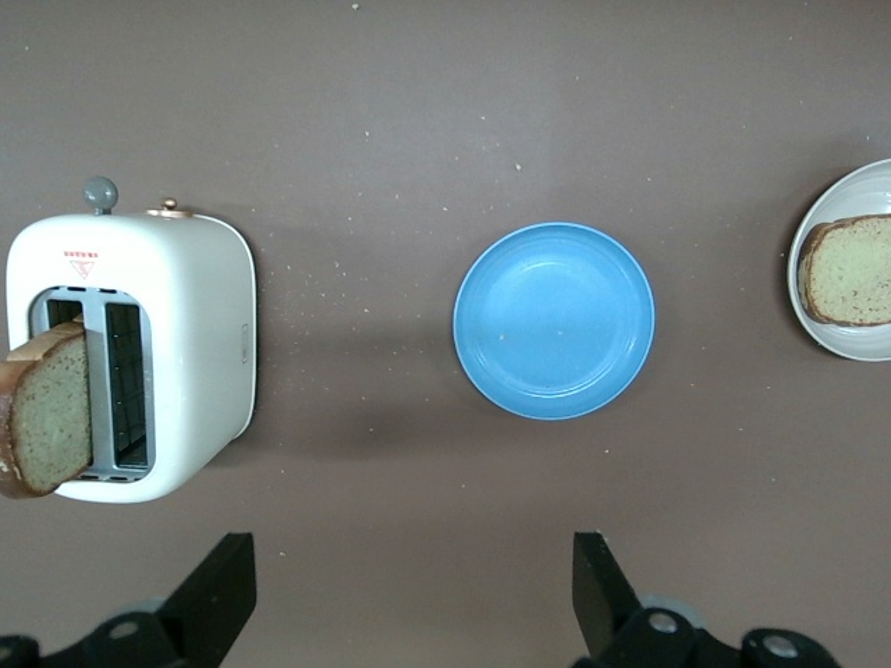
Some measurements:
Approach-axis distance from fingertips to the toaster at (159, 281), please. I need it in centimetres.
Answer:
22.8 cm.
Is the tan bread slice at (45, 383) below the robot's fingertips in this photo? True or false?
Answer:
False.
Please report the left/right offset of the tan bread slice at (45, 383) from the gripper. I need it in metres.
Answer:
Left: 0.259 m.
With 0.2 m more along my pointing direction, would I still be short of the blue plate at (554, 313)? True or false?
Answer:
True.
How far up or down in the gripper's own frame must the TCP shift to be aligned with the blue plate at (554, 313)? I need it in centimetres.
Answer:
Up: 5.5 cm.
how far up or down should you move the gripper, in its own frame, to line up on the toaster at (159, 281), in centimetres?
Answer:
Up: 8.4 cm.
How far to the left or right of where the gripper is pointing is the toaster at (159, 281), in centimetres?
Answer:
Left: 19.8 cm.
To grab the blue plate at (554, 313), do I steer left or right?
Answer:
Right.
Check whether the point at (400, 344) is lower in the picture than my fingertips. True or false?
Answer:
False.
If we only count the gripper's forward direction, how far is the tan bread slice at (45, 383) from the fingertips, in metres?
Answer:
0.192 m.
